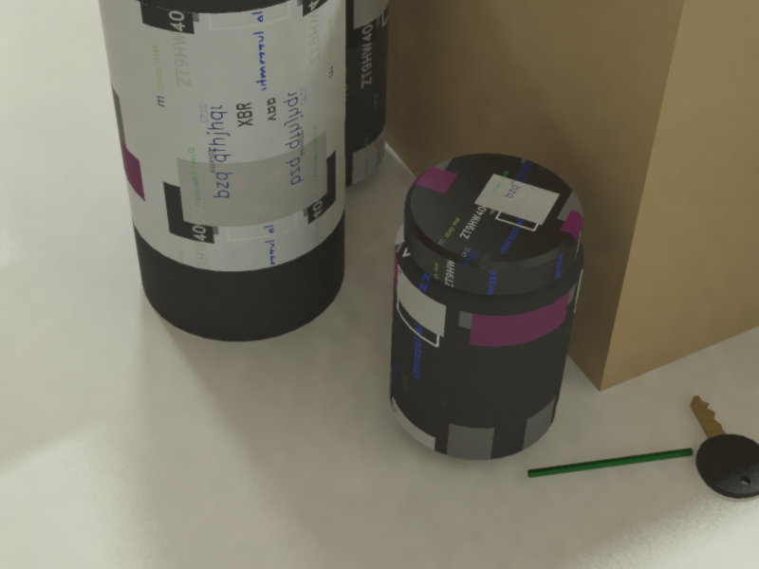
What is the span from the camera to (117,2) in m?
0.418

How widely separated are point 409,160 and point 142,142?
0.171 meters

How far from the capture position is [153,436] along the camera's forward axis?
47.7cm

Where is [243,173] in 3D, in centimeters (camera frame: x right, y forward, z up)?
(-4.9, 45.3, 4.0)

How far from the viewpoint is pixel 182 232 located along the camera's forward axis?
0.476m

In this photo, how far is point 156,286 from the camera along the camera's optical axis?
0.512m

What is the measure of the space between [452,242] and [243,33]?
0.319 ft

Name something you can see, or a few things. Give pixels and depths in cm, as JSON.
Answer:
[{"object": "key", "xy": [726, 457], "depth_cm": 47.2}, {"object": "jar", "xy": [484, 303], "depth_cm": 41.2}]

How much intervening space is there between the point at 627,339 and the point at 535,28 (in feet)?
0.405

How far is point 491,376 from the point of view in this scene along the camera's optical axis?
0.433 meters

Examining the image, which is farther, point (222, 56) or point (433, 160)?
point (433, 160)

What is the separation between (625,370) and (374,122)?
0.161 meters

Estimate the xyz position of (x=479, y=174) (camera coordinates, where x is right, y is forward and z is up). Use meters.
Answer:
(0.035, 0.433, 0.038)

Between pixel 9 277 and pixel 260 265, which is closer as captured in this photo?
pixel 260 265

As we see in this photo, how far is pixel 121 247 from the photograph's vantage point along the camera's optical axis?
55.3 cm

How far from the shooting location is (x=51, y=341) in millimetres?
512

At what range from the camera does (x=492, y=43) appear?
1.596 ft

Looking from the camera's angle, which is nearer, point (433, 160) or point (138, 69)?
point (138, 69)
